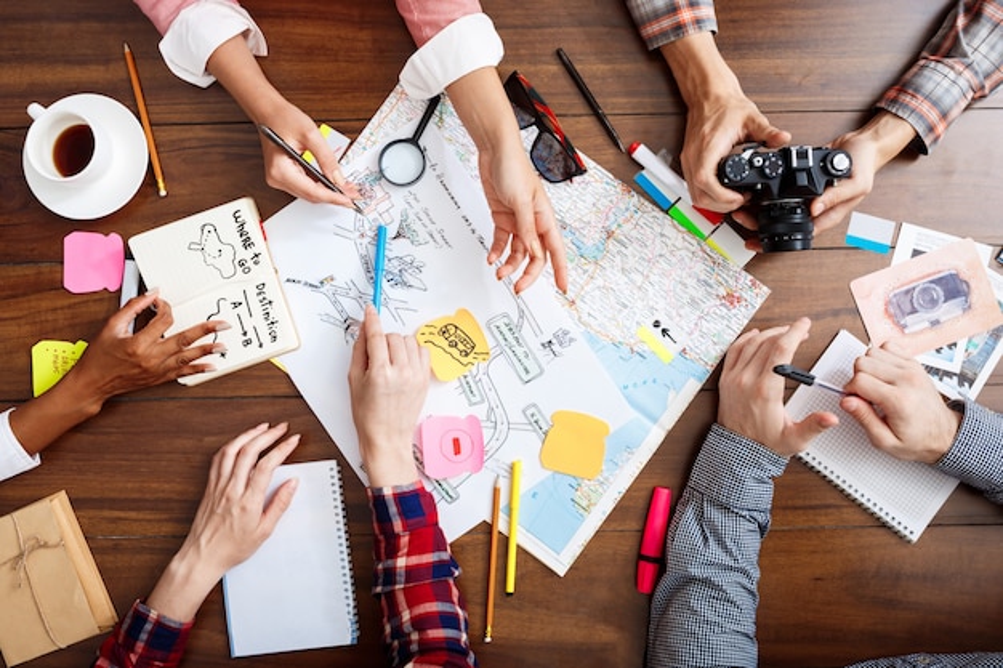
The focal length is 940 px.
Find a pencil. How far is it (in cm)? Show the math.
Position in the image: (492, 559)
Edges: (487, 641), (499, 476)
Size in the image = √((499 − 487)² + (641 − 476)²) = 165 px
Actual size ≈ 17.1 cm
Depth = focal length × actual size ÷ size in the image = 940 × 17.1 ÷ 165 = 97.4 cm
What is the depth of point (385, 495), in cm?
94.3
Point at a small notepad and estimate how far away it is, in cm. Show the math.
Position in the image: (861, 458)
Edges: (811, 370), (922, 532)
Size in the image = √((922 − 811)² + (532 − 370)²) = 196 px
Actual size ≈ 20.3 cm
Depth = focal length × actual size ÷ size in the image = 940 × 20.3 ÷ 196 = 97.4 cm
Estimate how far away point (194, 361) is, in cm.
98.4
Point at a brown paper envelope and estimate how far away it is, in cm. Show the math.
Position in the image: (84, 563)
Edges: (56, 494), (109, 630)
Size in the image = √((109 − 56)² + (630 − 494)²) = 146 px
Actual size ≈ 15.3 cm
Depth = focal length × actual size ÷ size in the image = 940 × 15.3 ÷ 146 = 98.5 cm
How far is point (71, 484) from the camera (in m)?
1.001
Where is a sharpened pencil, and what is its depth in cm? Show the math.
Position in the image: (145, 119)
Edges: (125, 42), (164, 196)
Size in the image = √((164 − 125)² + (196 − 42)²) = 159 px
Actual size ≈ 17.1 cm
Depth = focal length × actual size ÷ size in the image = 940 × 17.1 ÷ 159 = 101.1 cm
